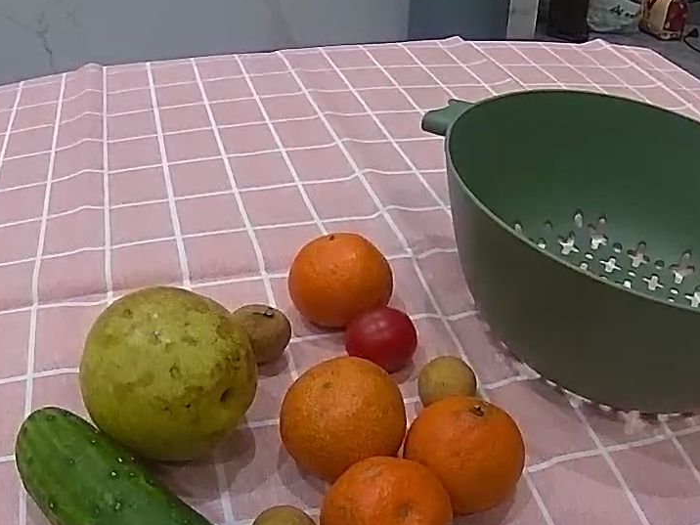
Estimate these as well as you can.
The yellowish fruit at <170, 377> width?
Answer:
0.063 metres.
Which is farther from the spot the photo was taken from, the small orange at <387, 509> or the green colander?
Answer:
The green colander.
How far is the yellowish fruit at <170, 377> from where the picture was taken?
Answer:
0.244 metres.
